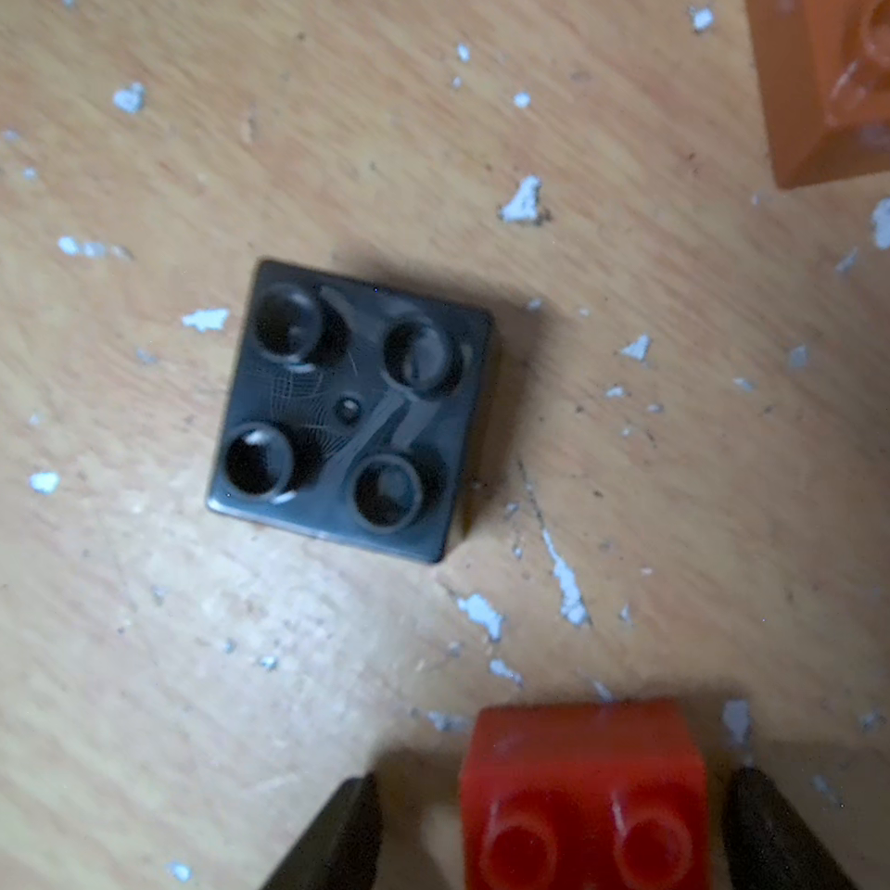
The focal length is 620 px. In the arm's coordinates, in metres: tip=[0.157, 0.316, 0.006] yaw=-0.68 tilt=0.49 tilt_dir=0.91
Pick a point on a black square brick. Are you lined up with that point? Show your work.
Black square brick: at (352, 411)
Where the gripper would land: (535, 808)
Offset right in the picture ≈ -0.025 m
Offset up in the picture ≈ 0.055 m
Picture right, in the arm's axes = (cos(yaw), sin(yaw)) = (cos(-0.68), sin(-0.68)) = (0.778, -0.629)
Picture up, in the arm's axes = (-sin(yaw), cos(yaw)) = (0.629, 0.778)
Move = offset right × picture right + offset up × picture up = -0.025 × (0.778, -0.629) + 0.055 × (0.629, 0.778) = (0.015, 0.059) m
New position = tip + move = (0.157, 0.316) + (0.015, 0.059) = (0.172, 0.375) m
Length of the move = √(0.015² + 0.059²) = 0.061 m
Lined up (within 0.02 m)? 0.061 ≥ 0.02, so no
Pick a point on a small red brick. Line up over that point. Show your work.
Small red brick: at (583, 866)
Where the gripper would land: (535, 808)
Offset right in the picture ≈ 0.005 m
Offset up in the picture ≈ 0.002 m
Picture right, in the arm's axes = (cos(yaw), sin(yaw)) = (cos(-0.68), sin(-0.68)) = (0.778, -0.629)
Picture up, in the arm's axes = (-sin(yaw), cos(yaw)) = (0.629, 0.778)
Move = offset right × picture right + offset up × picture up = 0.005 × (0.778, -0.629) + 0.002 × (0.629, 0.778) = (0.005, -0.002) m
New position = tip + move = (0.157, 0.316) + (0.005, -0.002) = (0.162, 0.314) m
Length of the move = √(0.005² + (-0.002)²) = 0.005 m
Lined up already (within 0.02 m)? 0.005 < 0.02, so yes
